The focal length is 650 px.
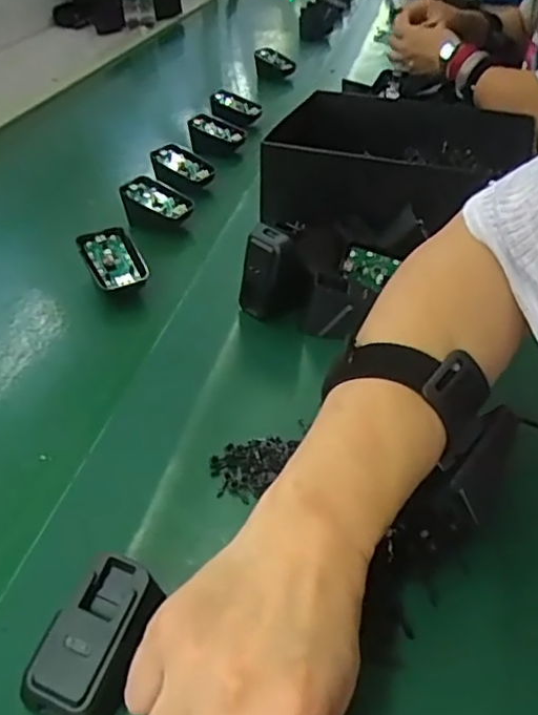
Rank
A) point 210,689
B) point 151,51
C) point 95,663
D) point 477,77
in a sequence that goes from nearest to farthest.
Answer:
point 210,689 < point 95,663 < point 477,77 < point 151,51

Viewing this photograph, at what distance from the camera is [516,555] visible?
34.2 centimetres

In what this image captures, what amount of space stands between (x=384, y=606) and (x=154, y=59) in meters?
1.060

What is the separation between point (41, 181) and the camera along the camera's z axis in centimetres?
84.5

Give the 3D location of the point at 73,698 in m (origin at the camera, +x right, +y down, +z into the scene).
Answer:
(-0.079, 0.138, 0.260)

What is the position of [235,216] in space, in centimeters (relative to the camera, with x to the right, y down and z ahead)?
(-3.2, -13.8, 63.7)

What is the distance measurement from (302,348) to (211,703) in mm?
297

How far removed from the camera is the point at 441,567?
0.332 metres

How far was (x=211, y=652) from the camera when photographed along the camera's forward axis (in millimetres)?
224

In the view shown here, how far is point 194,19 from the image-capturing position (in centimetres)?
135.6

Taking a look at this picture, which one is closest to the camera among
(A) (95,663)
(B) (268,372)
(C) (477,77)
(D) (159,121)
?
(A) (95,663)

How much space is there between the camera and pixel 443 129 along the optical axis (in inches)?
26.55

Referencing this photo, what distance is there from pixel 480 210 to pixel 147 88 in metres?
0.880

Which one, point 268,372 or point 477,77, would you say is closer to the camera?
point 268,372

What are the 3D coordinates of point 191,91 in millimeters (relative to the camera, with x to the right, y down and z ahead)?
(-140, -481, 1179)

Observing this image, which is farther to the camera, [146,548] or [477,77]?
[477,77]

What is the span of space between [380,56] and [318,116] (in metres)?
0.640

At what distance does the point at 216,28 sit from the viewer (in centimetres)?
132.5

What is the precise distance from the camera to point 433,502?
325 millimetres

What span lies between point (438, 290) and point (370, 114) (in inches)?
16.09

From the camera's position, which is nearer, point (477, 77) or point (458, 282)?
point (458, 282)

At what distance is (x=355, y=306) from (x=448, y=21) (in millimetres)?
761

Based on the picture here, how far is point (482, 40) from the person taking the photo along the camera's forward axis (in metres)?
1.071
